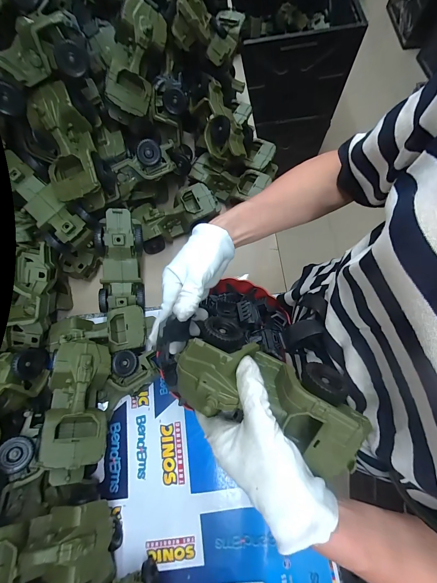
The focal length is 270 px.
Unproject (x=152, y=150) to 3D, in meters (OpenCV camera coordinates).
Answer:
(-0.120, -0.257, 0.493)

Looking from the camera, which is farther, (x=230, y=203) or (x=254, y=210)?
(x=230, y=203)

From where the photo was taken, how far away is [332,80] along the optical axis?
0.988m

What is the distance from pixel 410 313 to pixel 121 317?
1.464ft

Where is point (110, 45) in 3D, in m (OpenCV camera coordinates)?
(-0.197, -0.450, 0.493)

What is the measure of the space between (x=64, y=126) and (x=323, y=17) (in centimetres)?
112.4

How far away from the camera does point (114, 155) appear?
0.528 metres

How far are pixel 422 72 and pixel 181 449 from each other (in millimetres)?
2371

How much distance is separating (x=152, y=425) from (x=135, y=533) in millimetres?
160

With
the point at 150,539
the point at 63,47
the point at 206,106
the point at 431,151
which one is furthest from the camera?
the point at 206,106

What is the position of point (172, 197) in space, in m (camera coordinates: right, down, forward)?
(-0.111, -0.226, 0.648)

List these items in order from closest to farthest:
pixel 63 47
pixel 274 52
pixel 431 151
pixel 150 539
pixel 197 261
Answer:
1. pixel 431 151
2. pixel 197 261
3. pixel 63 47
4. pixel 150 539
5. pixel 274 52

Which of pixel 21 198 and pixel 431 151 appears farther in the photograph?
pixel 21 198

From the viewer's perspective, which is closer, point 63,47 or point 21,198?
point 63,47

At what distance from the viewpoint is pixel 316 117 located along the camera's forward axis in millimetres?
1120

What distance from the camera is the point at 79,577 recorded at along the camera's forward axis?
1.074 ft

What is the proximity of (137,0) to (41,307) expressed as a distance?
1.775ft

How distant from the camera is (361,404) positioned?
11.12 inches

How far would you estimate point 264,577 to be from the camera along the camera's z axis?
419 mm

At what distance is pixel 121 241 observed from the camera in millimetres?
474

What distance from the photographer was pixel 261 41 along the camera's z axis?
858 mm

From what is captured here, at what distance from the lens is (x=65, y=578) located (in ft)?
1.063

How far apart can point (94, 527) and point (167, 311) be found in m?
0.307
